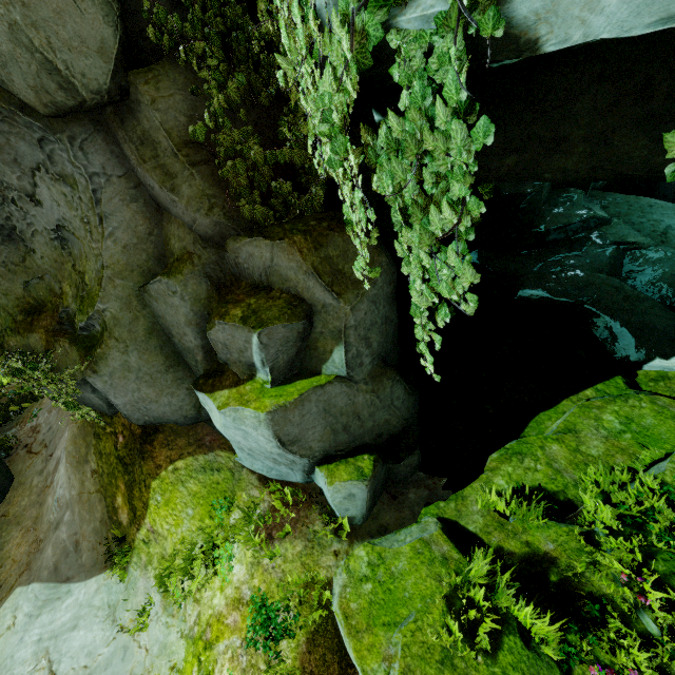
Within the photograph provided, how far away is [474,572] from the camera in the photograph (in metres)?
4.53

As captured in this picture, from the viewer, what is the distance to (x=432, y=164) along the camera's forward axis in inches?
97.0

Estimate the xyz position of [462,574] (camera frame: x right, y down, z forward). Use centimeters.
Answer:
(183, 346, 493)

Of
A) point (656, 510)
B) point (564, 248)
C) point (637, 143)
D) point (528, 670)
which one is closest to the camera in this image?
point (637, 143)

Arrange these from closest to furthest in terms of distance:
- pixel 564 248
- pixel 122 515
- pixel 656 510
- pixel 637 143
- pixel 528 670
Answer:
1. pixel 637 143
2. pixel 528 670
3. pixel 656 510
4. pixel 122 515
5. pixel 564 248

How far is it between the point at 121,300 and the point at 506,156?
6.34m

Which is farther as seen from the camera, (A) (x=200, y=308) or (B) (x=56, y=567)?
(B) (x=56, y=567)

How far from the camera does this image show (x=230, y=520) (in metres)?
6.23

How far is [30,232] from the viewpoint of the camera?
650 cm

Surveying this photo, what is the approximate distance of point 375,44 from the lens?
7.54 feet

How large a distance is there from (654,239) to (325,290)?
42.8ft

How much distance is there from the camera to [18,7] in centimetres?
384

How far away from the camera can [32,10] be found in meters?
3.90

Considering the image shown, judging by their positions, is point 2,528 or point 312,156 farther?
point 2,528

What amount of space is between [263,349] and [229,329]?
0.64 meters

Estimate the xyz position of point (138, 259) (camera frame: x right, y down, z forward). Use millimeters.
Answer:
(-3562, -1389, 6047)

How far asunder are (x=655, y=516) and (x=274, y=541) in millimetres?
5956

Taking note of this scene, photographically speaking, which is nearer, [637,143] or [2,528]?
[637,143]

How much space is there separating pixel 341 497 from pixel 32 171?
762 centimetres

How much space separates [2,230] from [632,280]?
52.1ft

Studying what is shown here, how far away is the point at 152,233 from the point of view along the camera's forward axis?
19.6ft

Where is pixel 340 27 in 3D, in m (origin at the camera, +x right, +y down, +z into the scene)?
(0.02, -2.10, 2.29)

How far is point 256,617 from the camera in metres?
5.28
